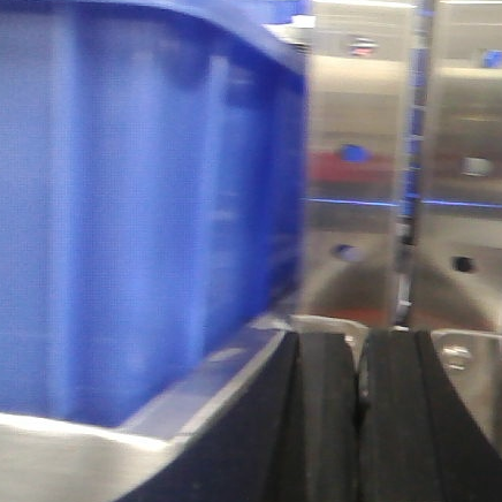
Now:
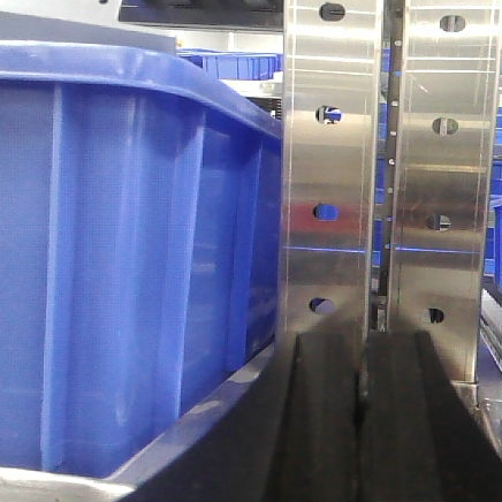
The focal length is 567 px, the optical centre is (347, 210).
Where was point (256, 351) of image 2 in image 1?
[277, 297]
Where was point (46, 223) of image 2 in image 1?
[54, 159]
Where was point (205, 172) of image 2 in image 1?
[224, 107]
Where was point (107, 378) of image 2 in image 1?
[124, 323]
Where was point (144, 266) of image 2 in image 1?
[160, 207]
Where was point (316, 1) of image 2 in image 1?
out of view
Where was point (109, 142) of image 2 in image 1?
[119, 70]
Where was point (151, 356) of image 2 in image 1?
[169, 301]
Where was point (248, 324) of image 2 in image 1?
[269, 270]
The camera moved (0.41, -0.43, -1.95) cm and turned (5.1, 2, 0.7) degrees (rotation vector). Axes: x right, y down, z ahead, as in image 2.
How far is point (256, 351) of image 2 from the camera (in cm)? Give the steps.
Match in image 1: (277, 297)
Lens distortion: small
Corrected for the turn = (277, 297) rotated by (-5.1, -2, -0.7) degrees = (257, 351)
Parallax in x = 257 - 256 = 1 px, too small to triangulate
Depth ≈ 38.7 cm
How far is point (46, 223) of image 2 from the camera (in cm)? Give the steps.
Match in image 1: (54, 159)
Lens distortion: small
Corrected for the turn = (54, 159) rotated by (-5.1, -2, -0.7) degrees = (29, 213)
Parallax in x = 29 - 46 = -17 px
Pixels from centre = 29 - 347 = -318 px
Depth = (focal length × move right - pixels from centre × move ahead) / parallax = (567 × 0.41 - (-318) × (-1.95)) / (-17) = (232.47 - 620.1) / (-17) = -387.63 / (-17) = 22.8 cm
